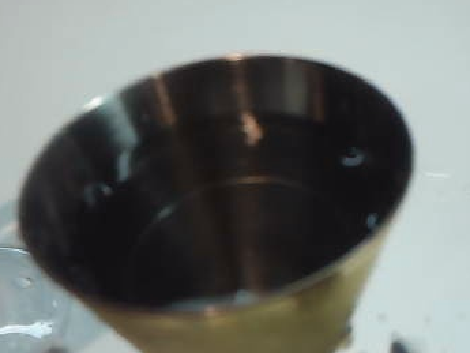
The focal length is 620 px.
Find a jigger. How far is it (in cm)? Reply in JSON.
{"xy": [213, 206], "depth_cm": 8.8}
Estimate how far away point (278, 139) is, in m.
0.08
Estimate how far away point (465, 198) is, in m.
0.22
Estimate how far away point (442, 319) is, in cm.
18.5
